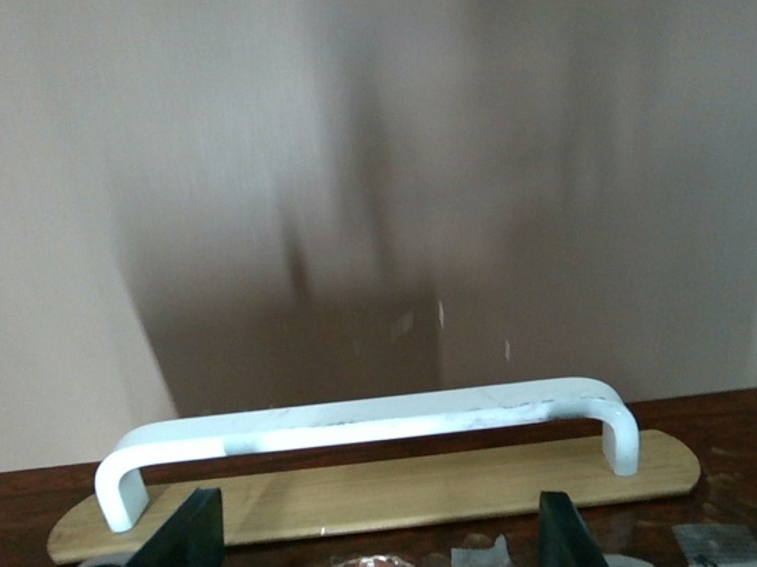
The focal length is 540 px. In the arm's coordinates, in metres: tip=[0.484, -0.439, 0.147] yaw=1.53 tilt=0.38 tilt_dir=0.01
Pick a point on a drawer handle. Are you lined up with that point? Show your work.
Drawer handle: at (368, 428)
Going straight down, the gripper lands at: (388, 288)
Gap right in the image ≈ -0.003 m
Gap up in the image ≈ 0.019 m (measured parallel to the ground, though from here the point appears below the landing spot)
Image right, in the arm's axes = (cos(yaw), sin(yaw)) = (cos(1.53), sin(1.53)) = (0.041, 0.999)
Image up, in the arm's axes = (-sin(yaw), cos(yaw)) = (-0.999, 0.041)
Move = gap right × image right + gap up × image up = -0.003 × (0.041, 0.999) + 0.019 × (-0.999, 0.041) = (-0.019, -0.002) m
New position = tip + move = (0.484, -0.439) + (-0.019, -0.002) = (0.465, -0.441) m
Length of the move = √((-0.019)² + (-0.002)²) = 0.019 m
Lined up (within 0.02 m)? 0.019 < 0.02, so yes
